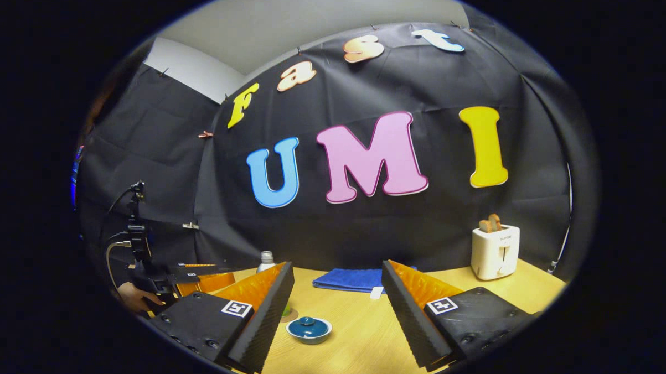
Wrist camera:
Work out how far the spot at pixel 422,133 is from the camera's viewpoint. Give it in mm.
Roughly 551mm.
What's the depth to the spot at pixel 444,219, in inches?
Maybe 20.8in.
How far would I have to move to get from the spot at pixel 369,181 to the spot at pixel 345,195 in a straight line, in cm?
11.6cm
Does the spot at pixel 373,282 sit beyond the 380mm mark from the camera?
Yes.
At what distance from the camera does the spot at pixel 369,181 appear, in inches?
25.8in, roughly.
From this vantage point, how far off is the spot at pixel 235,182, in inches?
Maybe 40.5in.
